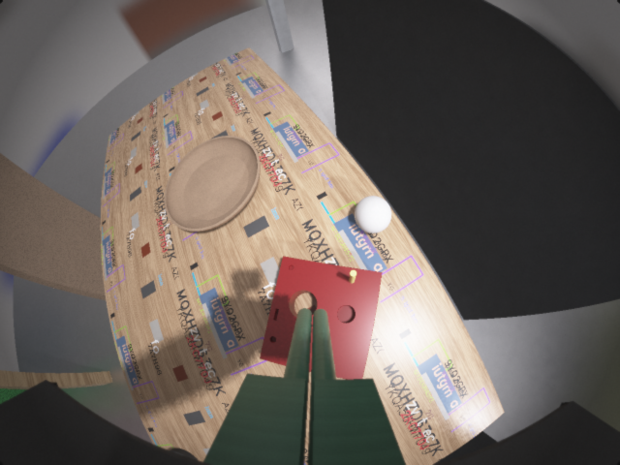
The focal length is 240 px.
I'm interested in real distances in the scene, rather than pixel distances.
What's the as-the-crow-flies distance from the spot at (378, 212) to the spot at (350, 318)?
about 0.152 m
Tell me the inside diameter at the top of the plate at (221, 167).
about 0.208 m
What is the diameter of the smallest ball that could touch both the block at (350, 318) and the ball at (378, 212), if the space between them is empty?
about 0.059 m
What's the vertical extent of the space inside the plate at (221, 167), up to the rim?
about 0.027 m
